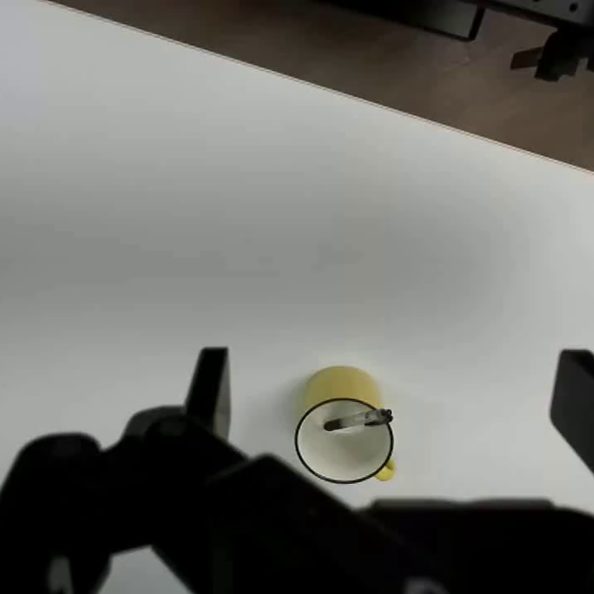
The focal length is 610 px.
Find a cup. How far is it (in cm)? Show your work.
Pixel: (346, 454)
Endpoints: (341, 366), (345, 482)
Size in the image = sqrt((345 - 341)^2 + (482 - 366)^2) = 116 px
Physical size ≈ 11.8 cm
Distance = focal length * physical size / size in the image = 610 * 11.8 / 116 = 62.1 cm
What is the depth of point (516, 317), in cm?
62.5
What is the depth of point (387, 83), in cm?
133.3
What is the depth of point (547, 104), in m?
1.328
